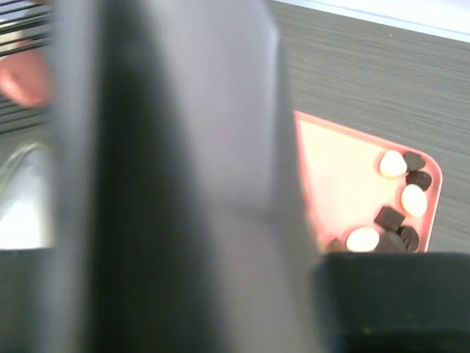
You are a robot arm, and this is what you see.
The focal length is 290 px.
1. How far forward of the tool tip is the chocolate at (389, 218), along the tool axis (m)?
0.100
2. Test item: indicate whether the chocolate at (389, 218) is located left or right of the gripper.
right
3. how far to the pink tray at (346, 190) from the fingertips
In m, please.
0.267
